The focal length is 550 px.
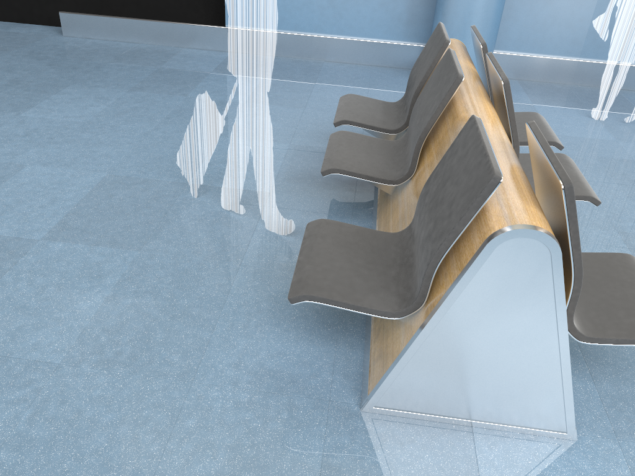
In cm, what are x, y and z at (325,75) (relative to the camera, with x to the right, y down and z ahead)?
(7, -155, 527)

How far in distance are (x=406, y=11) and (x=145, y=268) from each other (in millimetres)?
4081

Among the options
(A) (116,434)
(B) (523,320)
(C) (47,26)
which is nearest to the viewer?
(B) (523,320)

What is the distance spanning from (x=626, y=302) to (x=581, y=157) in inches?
94.7

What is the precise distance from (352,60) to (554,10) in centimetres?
197

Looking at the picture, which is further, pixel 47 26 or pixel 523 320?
pixel 47 26

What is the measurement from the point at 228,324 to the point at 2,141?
7.71ft

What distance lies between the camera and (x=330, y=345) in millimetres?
2161

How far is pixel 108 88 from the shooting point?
15.0 feet

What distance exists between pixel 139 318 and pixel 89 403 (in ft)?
1.45

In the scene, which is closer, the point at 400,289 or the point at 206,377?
the point at 400,289

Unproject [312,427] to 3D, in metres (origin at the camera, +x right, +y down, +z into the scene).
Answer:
(-0.02, 0.63, 1.83)

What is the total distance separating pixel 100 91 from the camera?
449 centimetres

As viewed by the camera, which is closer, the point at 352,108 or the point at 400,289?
the point at 400,289

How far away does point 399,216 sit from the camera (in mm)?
2497

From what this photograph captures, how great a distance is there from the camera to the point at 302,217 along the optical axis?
2.98m

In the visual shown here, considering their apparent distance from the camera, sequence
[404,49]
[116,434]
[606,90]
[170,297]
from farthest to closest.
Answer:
[404,49] → [606,90] → [170,297] → [116,434]

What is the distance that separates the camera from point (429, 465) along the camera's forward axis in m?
1.73

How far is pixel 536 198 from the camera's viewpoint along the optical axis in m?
1.66

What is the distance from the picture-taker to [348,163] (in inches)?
104

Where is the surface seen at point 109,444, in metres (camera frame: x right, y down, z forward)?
(-0.65, 0.65, 1.73)

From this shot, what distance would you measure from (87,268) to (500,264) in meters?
1.82

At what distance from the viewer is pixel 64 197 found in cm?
300
